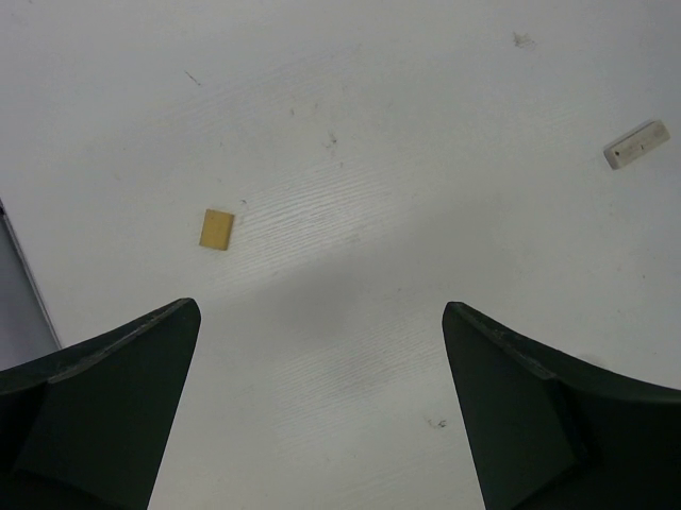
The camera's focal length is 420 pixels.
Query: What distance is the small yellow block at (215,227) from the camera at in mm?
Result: 355 mm
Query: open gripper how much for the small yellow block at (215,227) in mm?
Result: 24 mm
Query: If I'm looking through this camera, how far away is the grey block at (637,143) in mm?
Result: 375 mm
